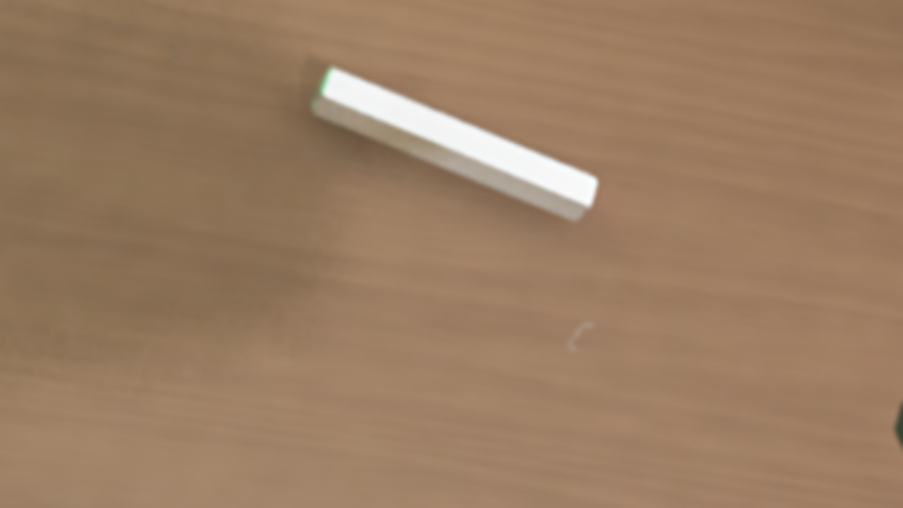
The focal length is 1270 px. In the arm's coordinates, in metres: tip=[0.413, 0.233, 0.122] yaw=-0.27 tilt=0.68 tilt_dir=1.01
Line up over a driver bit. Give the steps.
Driver bit: pixel (452, 143)
Spot straight below the gripper: (247, 433)
Error right in the image ~ 0.029 m
Error up in the image ~ 0.045 m
Image right, in the arm's axes = (cos(yaw), sin(yaw)) = (cos(-0.27), sin(-0.27)) = (0.964, -0.267)
Image up, in the arm's axes = (-sin(yaw), cos(yaw)) = (0.267, 0.964)
Move = error right * image right + error up * image up = 0.029 * (0.964, -0.267) + 0.045 * (0.267, 0.964) = (0.040, 0.036) m
Target = tip + move = (0.413, 0.233) + (0.040, 0.036) = (0.453, 0.269) m
Distance to move = sqrt(0.040**2 + 0.036**2) = 0.054 m
Lined up to begin with (within 0.02 m)? 0.054 >= 0.02, so no
